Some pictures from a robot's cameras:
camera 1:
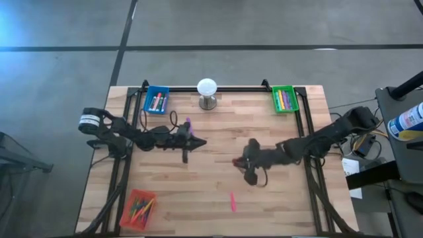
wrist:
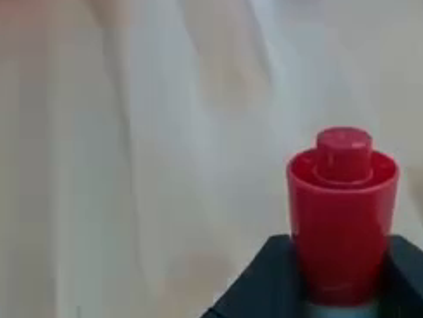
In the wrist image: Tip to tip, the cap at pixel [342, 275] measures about 2.9cm.
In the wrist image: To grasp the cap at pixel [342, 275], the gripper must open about 1.7cm.
